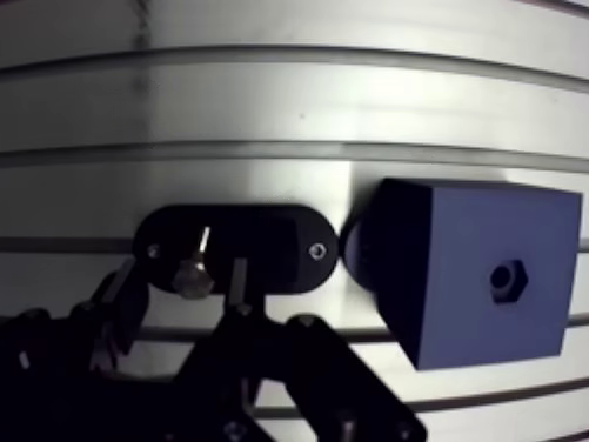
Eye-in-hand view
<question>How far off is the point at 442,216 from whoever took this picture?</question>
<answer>about 163 mm</answer>
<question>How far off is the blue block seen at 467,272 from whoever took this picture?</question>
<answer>about 167 mm</answer>
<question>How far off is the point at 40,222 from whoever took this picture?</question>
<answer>about 223 mm</answer>
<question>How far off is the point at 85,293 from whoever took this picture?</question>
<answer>about 230 mm</answer>
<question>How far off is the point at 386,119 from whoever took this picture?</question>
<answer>about 226 mm</answer>
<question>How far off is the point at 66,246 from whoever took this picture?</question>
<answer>about 232 mm</answer>
